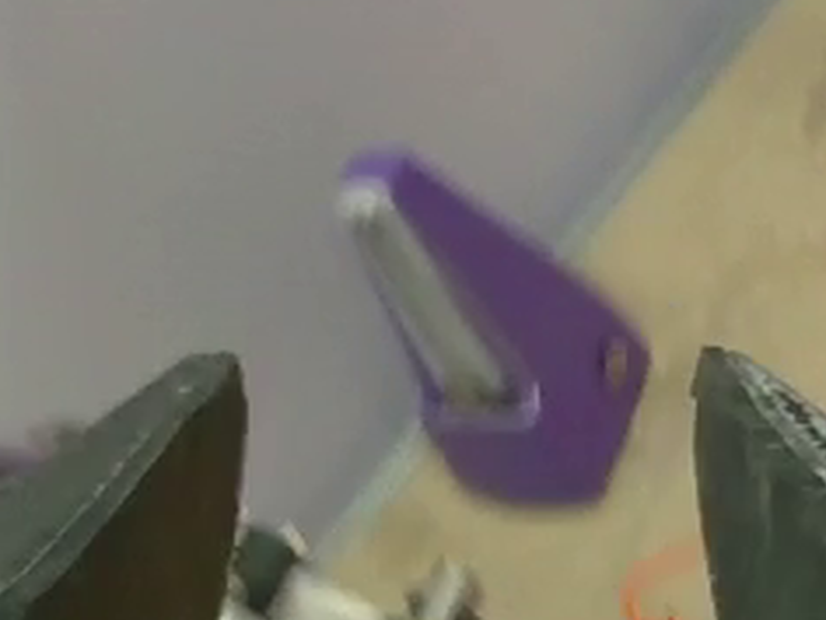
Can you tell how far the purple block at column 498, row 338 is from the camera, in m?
0.675 m.
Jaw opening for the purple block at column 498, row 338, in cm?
9.7 cm.
